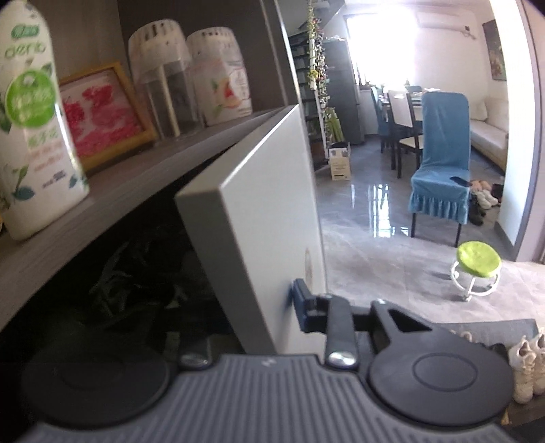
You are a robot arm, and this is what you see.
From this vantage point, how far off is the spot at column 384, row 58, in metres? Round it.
2.86

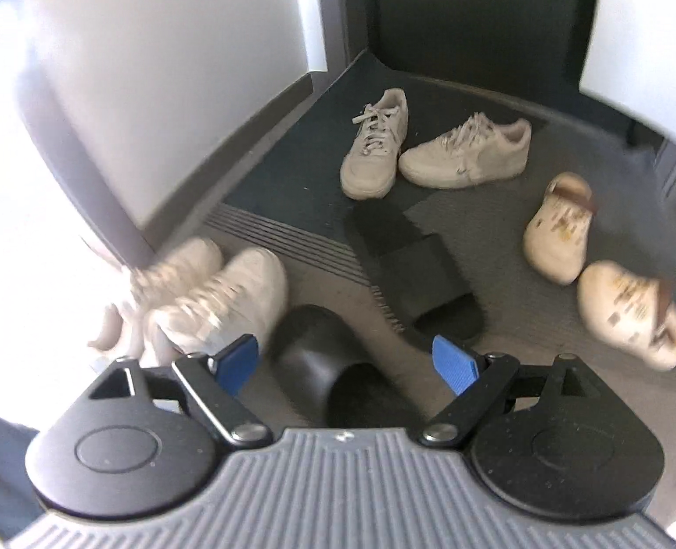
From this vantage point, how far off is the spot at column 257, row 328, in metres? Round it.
0.39

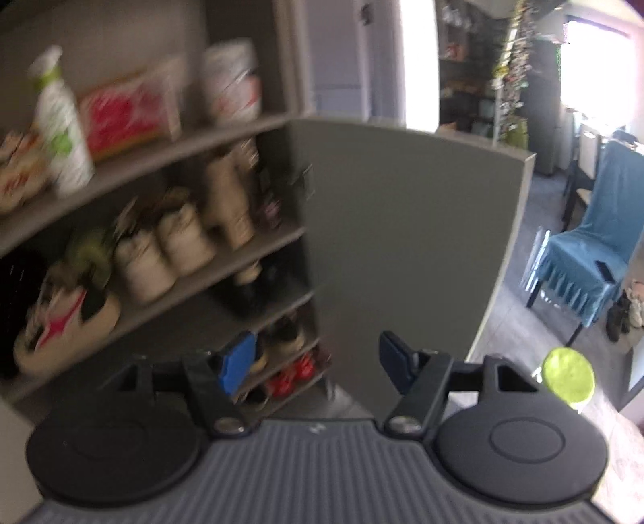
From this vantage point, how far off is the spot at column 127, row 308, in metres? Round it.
0.47

